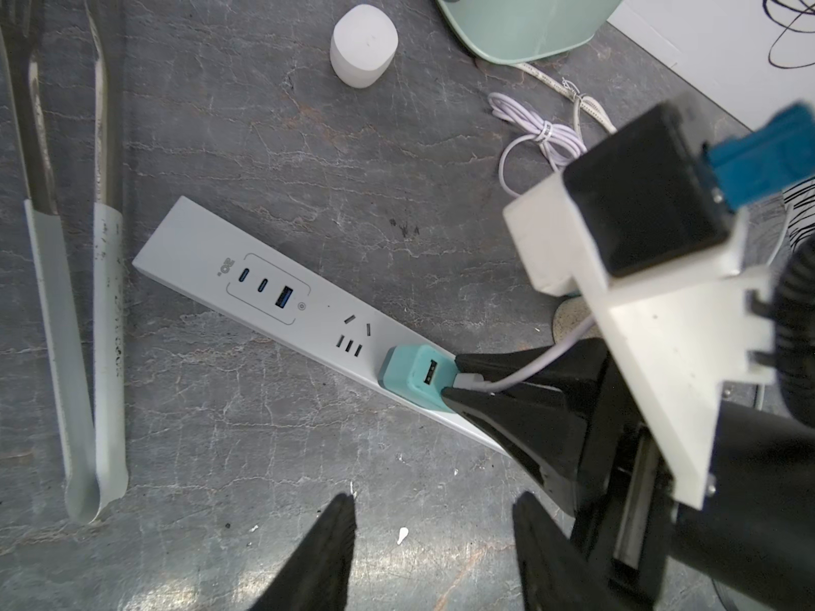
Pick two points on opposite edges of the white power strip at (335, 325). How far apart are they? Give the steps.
Physical size ≈ 4.4 cm
Opposite edges: (315, 360), (353, 296)
Apparent size = √((353 − 315)² + (360 − 296)²) = 74 px
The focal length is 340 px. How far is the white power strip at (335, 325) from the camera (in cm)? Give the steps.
Distance from the camera = focal length × physical size ÷ apparent size = 340 × 4.4 ÷ 74 = 20.2 cm
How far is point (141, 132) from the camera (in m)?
0.210
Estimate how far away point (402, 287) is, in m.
0.273
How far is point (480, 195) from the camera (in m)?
0.323
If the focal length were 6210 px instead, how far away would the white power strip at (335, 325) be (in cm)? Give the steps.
Distance from the camera = focal length × physical size ÷ apparent size = 6210 × 4.4 ÷ 74 = 369.2 cm
